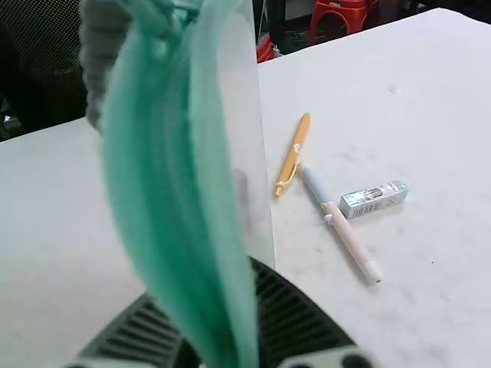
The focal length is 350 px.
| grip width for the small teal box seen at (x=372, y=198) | 2.0cm. |
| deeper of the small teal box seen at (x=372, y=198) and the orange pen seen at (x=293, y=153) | The orange pen. |
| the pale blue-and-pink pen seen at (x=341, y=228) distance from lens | 29.1cm. |
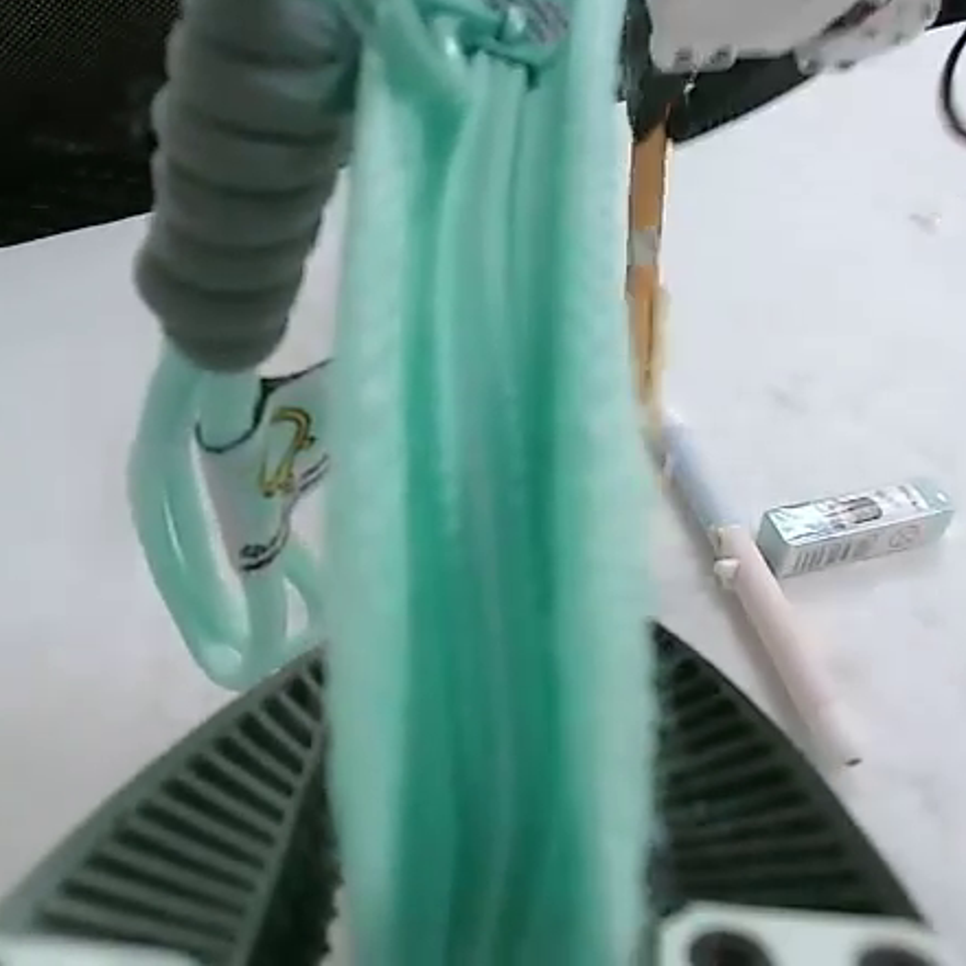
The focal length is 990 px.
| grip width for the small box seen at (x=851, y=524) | 2.1cm. |
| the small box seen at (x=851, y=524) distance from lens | 30.7cm. |
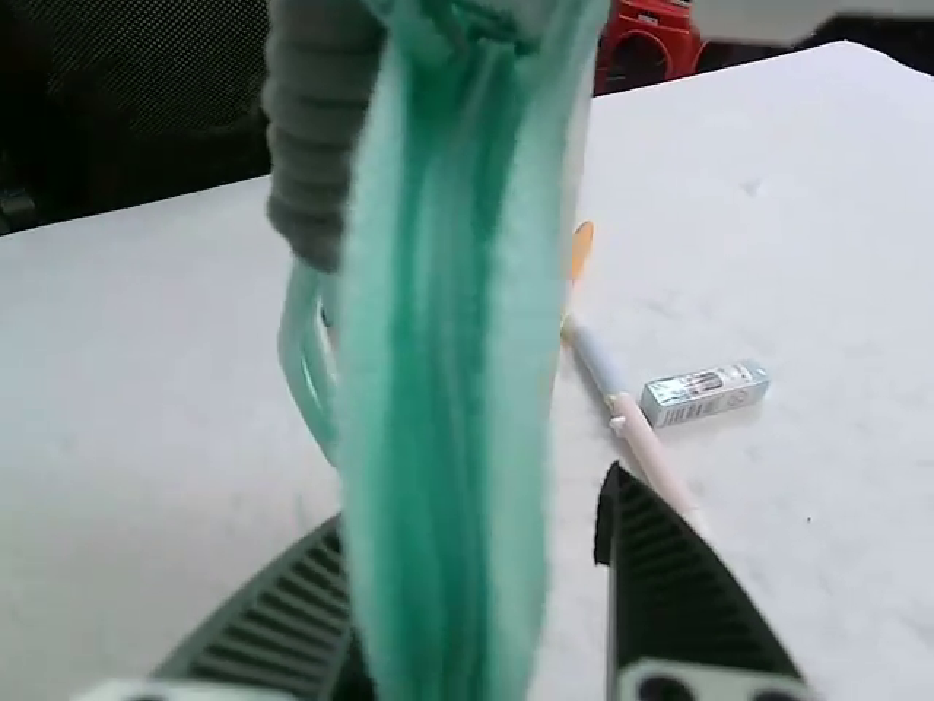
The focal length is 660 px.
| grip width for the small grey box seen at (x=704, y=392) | 2.1cm. |
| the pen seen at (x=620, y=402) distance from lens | 30.7cm. |
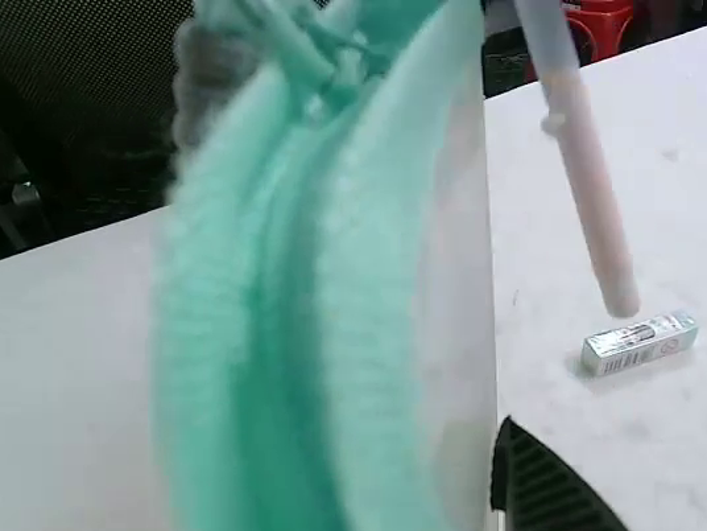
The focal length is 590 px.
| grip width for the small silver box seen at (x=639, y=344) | 2.1cm. |
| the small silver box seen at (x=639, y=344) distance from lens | 30.8cm. |
